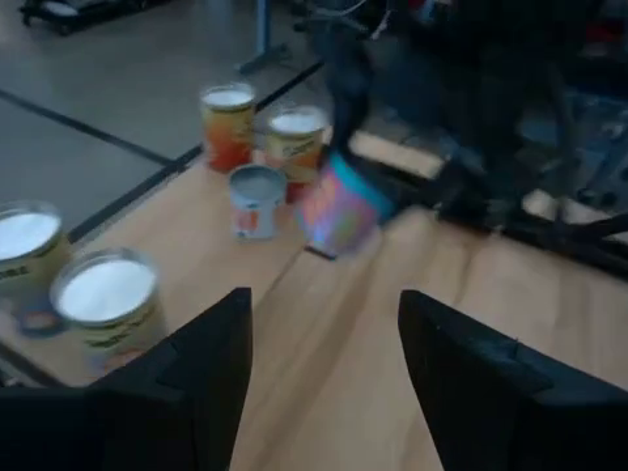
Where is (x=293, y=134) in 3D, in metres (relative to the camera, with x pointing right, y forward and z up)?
(-0.023, 0.466, 0.111)

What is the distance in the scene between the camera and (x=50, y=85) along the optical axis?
2.875 metres

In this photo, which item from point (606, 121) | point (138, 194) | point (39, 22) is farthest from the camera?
point (39, 22)

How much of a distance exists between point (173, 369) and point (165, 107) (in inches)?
119.88

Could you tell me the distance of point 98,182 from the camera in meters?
2.134

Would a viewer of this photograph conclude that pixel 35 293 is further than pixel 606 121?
No

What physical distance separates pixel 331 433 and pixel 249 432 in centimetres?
9.1

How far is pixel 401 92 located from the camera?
0.241 metres

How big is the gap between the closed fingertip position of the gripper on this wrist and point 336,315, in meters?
0.492

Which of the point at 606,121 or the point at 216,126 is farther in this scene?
the point at 606,121

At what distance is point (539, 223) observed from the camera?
0.765 meters

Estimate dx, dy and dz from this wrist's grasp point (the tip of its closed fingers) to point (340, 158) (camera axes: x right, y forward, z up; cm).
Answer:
(1.3, 19.4, 7.5)

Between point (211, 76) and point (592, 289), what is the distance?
313.6cm

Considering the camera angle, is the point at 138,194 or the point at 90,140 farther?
the point at 90,140

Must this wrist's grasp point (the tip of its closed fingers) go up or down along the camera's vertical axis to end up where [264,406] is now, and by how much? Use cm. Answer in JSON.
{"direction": "down", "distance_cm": 17.7}

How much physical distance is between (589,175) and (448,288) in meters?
2.334

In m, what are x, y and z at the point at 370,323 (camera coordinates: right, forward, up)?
(0.078, 0.589, -0.122)

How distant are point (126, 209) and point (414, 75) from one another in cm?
201.2

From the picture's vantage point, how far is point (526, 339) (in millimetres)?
599

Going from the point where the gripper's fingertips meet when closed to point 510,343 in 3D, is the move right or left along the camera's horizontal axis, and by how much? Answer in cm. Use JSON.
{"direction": "right", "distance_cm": 3.0}

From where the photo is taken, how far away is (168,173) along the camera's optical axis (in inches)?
89.29

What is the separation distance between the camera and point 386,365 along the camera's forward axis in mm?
542

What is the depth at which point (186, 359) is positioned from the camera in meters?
0.067

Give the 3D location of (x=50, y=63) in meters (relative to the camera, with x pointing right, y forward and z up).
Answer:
(-2.021, 3.143, 1.319)

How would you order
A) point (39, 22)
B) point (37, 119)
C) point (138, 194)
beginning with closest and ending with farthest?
point (138, 194), point (37, 119), point (39, 22)

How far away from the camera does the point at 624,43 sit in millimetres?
2094

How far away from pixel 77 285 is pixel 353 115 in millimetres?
223
